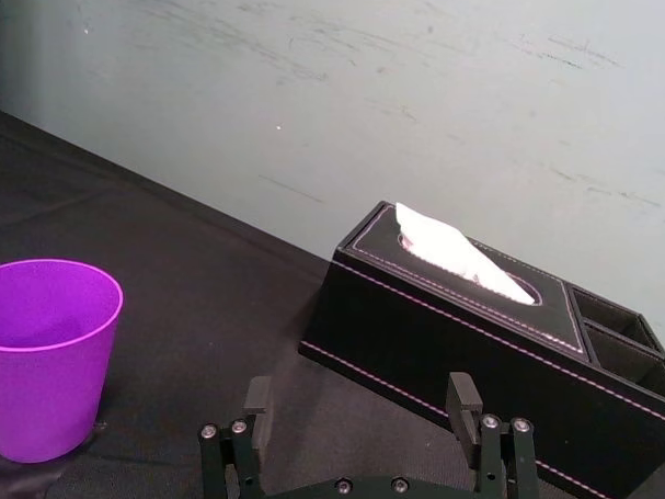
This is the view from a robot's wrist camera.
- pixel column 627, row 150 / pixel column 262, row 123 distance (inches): 20.4
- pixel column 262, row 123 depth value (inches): 27.6
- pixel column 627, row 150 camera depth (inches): 21.4
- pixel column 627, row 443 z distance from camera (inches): 10.3
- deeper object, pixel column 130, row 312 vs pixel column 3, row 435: pixel column 130, row 312
